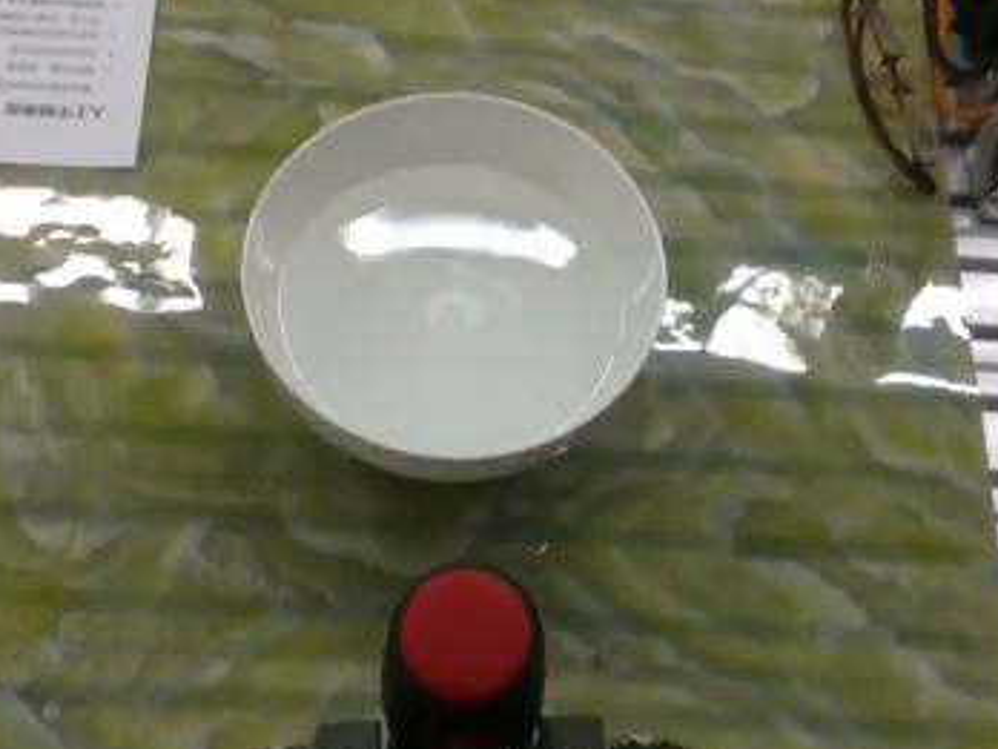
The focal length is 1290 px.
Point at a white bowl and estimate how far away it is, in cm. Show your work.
Pixel: (454, 265)
Endpoints: (311, 140), (588, 418)
Apparent size = √((588 - 311)² + (418 - 140)²) = 392 px
Actual size ≈ 17.5 cm
Depth = focal length · actual size / apparent size = 1290 · 17.5 / 392 = 57.6 cm
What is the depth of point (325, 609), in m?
0.567
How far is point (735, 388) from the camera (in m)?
0.631
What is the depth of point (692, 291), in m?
0.654
